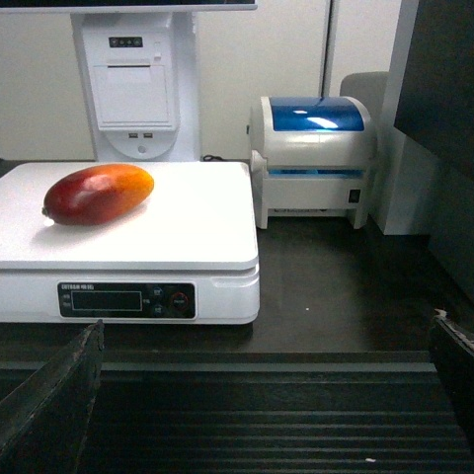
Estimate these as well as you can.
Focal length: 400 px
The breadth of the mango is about 5.9 cm.
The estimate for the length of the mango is 12.2 cm.
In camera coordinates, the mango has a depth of 40.0 cm.
